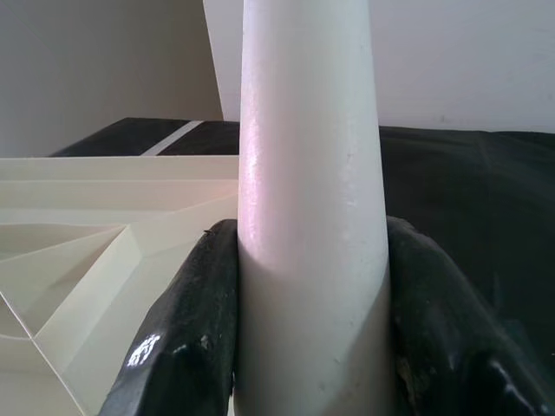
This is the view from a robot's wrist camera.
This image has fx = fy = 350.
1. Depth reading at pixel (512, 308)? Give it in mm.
232
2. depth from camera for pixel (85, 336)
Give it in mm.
214
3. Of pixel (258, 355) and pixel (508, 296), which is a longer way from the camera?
pixel (508, 296)
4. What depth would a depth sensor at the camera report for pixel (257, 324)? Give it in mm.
69
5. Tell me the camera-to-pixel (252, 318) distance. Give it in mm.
70
